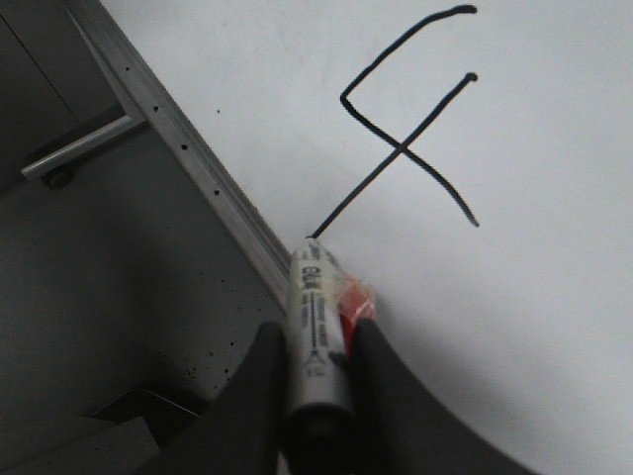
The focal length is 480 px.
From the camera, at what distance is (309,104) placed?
0.685ft

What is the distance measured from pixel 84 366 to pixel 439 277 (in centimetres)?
94.4

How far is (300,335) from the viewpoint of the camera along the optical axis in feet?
0.379

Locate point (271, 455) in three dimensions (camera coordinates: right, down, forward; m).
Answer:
(-0.007, 0.035, 0.074)

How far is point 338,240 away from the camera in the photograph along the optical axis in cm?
20.6

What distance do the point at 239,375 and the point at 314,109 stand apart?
0.144m

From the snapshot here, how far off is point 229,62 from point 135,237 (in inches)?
33.25

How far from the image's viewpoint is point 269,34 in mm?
217

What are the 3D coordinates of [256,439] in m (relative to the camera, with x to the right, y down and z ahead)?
(-0.009, 0.030, 0.069)

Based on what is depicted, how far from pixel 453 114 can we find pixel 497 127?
0.054 ft

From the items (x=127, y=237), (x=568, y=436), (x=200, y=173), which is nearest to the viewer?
(x=568, y=436)

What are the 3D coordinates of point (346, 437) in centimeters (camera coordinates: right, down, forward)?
(0.5, 4.0, 9.2)

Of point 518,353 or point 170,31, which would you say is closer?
point 518,353

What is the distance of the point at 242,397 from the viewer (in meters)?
0.081

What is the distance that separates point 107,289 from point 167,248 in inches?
5.71

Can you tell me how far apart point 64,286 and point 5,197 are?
0.829 feet

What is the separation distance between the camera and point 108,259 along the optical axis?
995mm

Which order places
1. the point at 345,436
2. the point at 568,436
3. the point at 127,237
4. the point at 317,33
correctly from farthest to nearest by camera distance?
the point at 127,237 → the point at 317,33 → the point at 568,436 → the point at 345,436

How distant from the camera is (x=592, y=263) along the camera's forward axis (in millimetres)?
154

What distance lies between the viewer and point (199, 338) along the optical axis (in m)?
0.913

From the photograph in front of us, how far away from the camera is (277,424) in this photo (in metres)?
0.084

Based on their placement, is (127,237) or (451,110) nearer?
(451,110)
